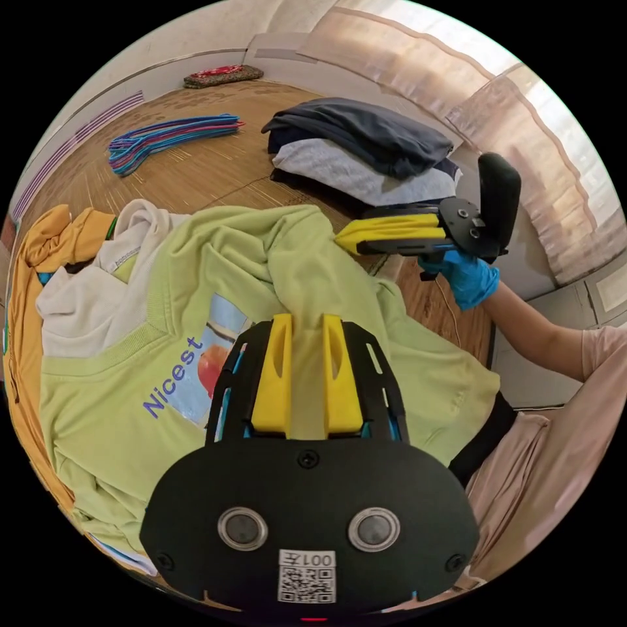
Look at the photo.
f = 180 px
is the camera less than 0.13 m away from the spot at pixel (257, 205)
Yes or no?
No
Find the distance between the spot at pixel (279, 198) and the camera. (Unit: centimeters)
30.9
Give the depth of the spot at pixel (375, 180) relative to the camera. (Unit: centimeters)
24.5
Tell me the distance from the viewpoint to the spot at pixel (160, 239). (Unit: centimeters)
17.7
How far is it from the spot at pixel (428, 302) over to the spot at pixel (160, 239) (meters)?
1.435
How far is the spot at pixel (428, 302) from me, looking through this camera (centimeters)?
118.7
